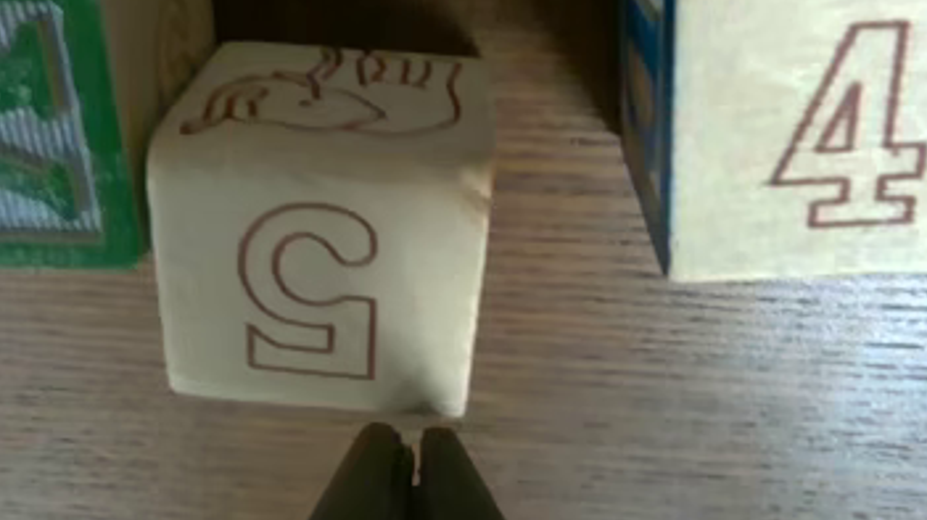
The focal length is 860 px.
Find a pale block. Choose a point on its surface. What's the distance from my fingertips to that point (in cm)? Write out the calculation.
Where the fingertips would meet: at (402, 469), depth ≈ 9.5 cm
Pale block: at (320, 157), depth ≈ 7.4 cm
Forward = object depth - fingertip depth = 7.4 - 9.5 = -2.1 cm
Right of the fingertips ≈ -0.7 cm
Down from the fingertips ≈ -3.5 cm
Distance = √(forward² + right² + down²) = √((-2.1)² + (-0.7)² + (-3.5)²) = 4.1 cm
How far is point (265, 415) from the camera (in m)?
0.128
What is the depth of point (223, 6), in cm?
10.0
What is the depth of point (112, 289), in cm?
11.9
